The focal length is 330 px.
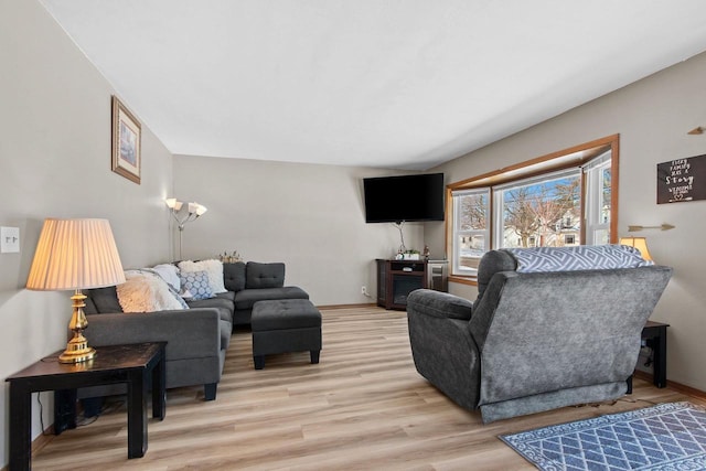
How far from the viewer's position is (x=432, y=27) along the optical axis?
6.64 ft

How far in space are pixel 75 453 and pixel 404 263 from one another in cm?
435

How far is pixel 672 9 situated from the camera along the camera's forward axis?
6.14ft

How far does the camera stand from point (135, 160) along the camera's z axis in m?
3.24

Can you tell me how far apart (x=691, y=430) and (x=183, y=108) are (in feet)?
14.9

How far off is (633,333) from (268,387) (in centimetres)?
253

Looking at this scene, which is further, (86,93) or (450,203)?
(450,203)

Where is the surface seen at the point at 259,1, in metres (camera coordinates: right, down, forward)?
(-0.51, -1.28, 1.81)

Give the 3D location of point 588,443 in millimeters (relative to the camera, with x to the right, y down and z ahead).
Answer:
(1272, 1126, 1780)

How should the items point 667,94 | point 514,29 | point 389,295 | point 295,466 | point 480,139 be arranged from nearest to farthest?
point 295,466 → point 514,29 → point 667,94 → point 480,139 → point 389,295

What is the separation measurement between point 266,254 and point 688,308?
15.8 ft

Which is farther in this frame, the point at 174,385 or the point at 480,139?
the point at 480,139

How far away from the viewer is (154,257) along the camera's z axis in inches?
151

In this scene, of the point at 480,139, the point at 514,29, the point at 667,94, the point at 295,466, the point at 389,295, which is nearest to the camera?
the point at 295,466

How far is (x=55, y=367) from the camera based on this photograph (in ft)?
5.36

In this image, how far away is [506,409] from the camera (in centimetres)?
197

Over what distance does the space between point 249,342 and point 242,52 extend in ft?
9.36

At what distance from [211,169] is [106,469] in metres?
4.19

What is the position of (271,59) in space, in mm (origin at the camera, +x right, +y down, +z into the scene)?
(-583, -1270, 2371)

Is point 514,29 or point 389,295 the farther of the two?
point 389,295

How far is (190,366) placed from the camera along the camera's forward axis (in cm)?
219

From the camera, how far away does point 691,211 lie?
239 cm

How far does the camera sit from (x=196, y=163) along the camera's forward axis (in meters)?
5.00
